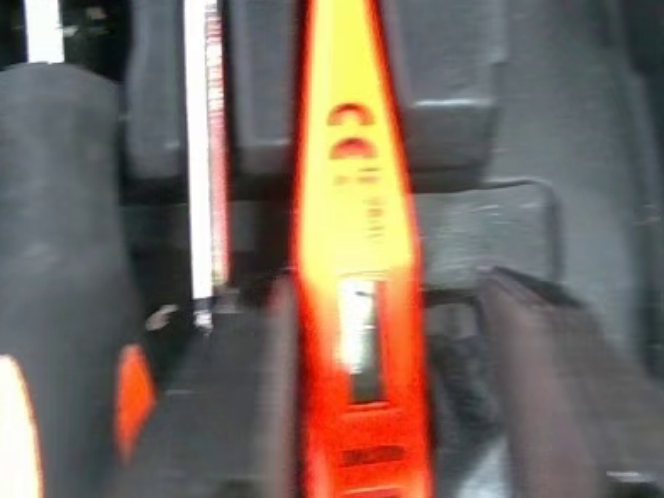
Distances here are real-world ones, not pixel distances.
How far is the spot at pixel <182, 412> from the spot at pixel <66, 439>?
2.6 cm.
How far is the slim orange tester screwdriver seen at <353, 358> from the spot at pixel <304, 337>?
0.8 cm.
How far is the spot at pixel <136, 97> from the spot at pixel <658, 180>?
9.2 cm.
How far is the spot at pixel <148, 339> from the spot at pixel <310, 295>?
2.5 cm.
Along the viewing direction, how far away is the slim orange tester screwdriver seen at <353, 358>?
9.5 cm.
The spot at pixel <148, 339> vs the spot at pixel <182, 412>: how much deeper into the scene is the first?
2.8 cm.
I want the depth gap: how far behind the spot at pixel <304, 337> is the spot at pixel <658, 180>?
2.6 cm.
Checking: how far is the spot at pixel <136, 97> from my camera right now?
9.8 cm.
